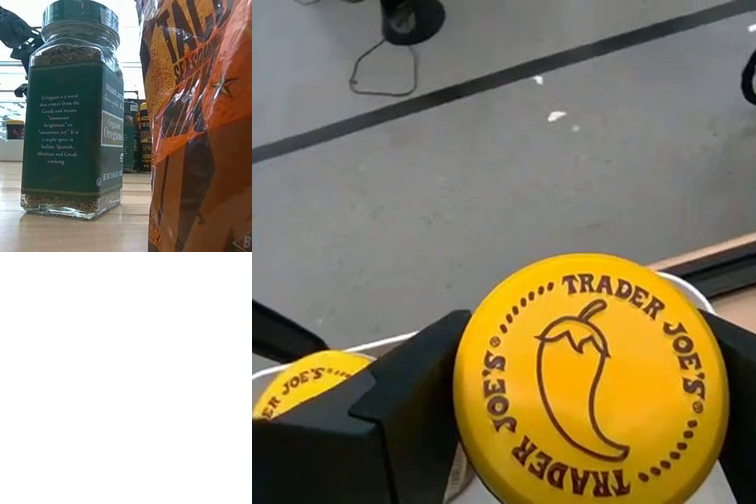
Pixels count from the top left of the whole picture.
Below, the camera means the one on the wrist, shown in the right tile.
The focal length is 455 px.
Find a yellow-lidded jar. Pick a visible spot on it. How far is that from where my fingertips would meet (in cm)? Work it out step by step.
Where the fingertips would meet: at (572, 336), depth ≈ 11.0 cm
Yellow-lidded jar: at (589, 378), depth ≈ 7.6 cm
Ahead = object depth - fingertip depth = 7.6 - 11.0 = -3.4 cm
Right of the fingertips ≈ 0.0 cm
Down from the fingertips ≈ 0.1 cm
Distance = √(ahead² + right² + down²) = √((-3.4)² + 0.0² + 0.1²) = 3.4 cm
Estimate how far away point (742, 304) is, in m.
0.242
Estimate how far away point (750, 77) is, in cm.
116.1
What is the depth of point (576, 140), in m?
1.368
